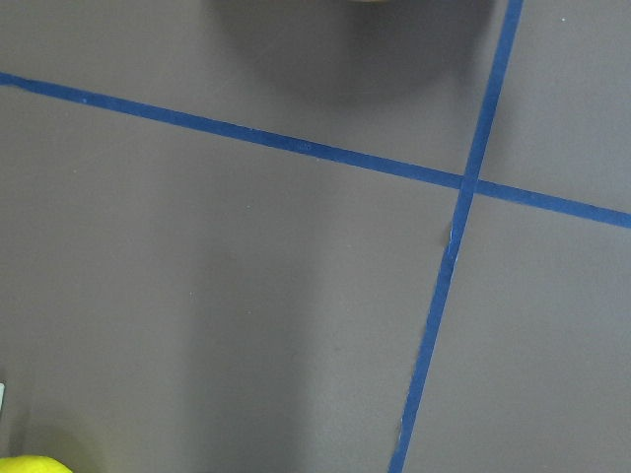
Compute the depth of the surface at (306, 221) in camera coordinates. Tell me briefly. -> Seen from the camera, the surface at (306, 221) lies at a depth of 33.3 cm.
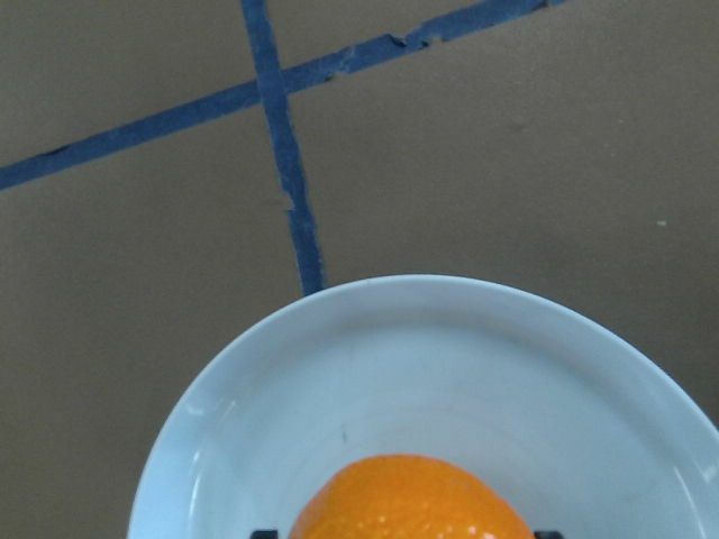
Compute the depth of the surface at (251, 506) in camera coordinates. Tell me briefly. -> Seen from the camera, the surface at (251, 506) lies at a depth of 17.6 cm.
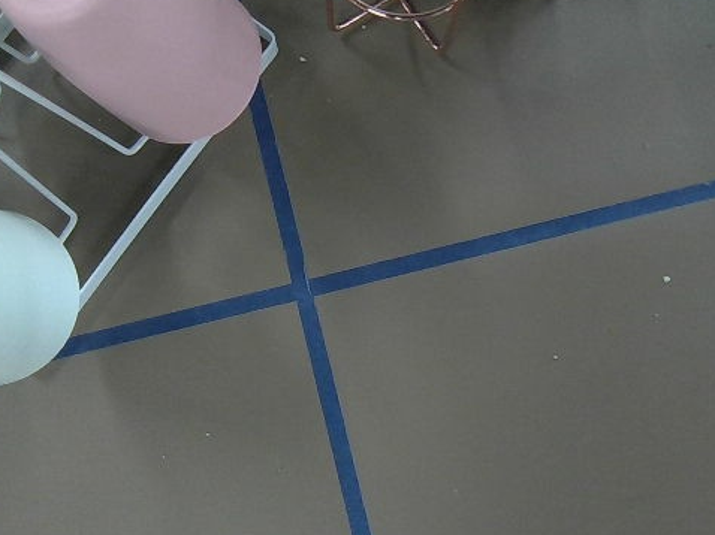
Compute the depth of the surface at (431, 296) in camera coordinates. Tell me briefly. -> Seen from the camera, the surface at (431, 296) lies at a depth of 38.0 cm.
